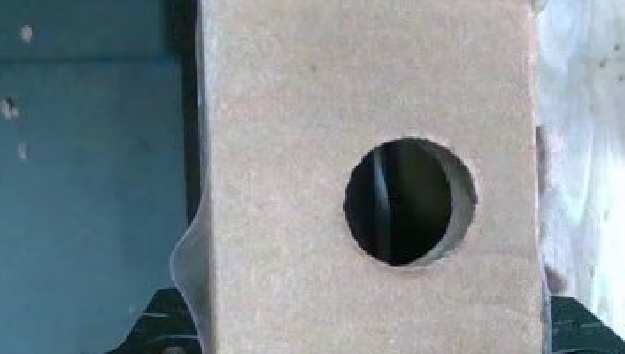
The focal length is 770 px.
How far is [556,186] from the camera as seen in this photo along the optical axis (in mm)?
411

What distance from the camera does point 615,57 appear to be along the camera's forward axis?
417mm

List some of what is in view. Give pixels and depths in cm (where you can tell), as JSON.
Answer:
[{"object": "box", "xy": [370, 169]}, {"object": "grey block", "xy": [9, 183], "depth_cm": 39.1}]

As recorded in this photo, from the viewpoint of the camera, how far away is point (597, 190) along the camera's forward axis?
41.6 cm

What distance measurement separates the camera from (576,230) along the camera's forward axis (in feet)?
1.36

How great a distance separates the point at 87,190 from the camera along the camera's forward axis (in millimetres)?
398

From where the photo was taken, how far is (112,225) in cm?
39.9
